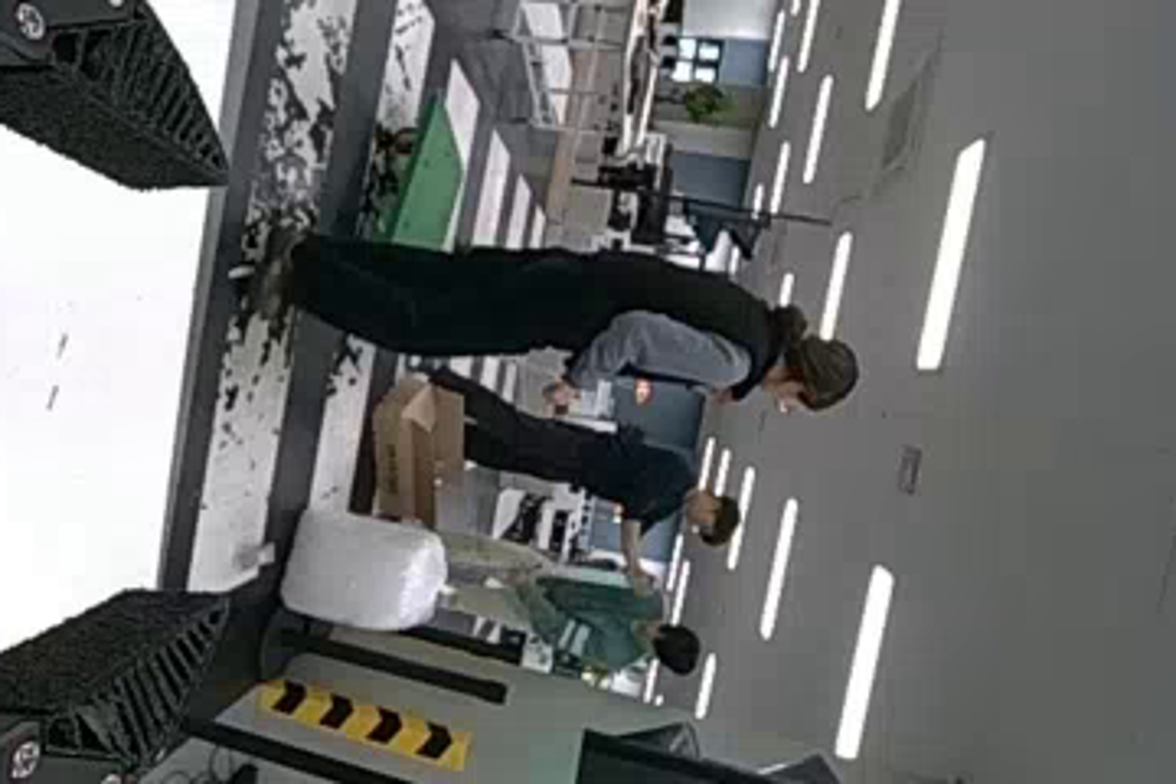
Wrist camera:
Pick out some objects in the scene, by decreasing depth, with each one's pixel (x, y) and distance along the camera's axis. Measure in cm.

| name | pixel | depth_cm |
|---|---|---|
| green plant | [703, 106] | 981.1 |
| metal rack | [586, 112] | 671.6 |
| brown cardboard box | [419, 426] | 329.3 |
| green board | [432, 178] | 284.5 |
| yellow black striped barrier | [390, 730] | 250.4 |
| white plastic bag | [351, 570] | 248.9 |

